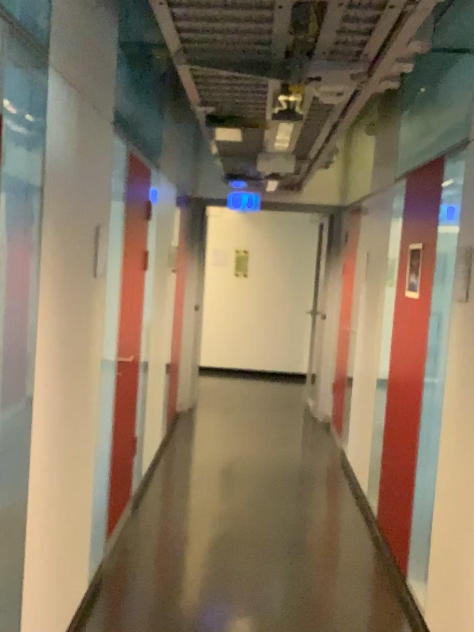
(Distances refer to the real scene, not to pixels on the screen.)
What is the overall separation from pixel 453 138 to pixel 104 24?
1601 millimetres

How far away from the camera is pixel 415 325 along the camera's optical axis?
4759 millimetres

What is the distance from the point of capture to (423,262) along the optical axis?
4606 millimetres

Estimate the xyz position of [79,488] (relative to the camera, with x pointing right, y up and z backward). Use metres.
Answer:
(-0.65, -0.71, -3.73)

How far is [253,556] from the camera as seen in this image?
485 centimetres

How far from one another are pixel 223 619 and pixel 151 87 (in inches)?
95.7

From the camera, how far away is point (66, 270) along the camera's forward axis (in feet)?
10.6

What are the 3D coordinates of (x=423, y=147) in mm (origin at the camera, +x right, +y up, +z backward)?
(930, 841, -4650)

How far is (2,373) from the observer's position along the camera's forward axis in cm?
271

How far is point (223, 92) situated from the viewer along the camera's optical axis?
414cm

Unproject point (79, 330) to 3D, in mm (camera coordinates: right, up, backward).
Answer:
(-612, -56, -3515)

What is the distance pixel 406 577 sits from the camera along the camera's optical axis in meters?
4.52

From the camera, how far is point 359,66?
326 cm

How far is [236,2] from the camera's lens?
2574 millimetres
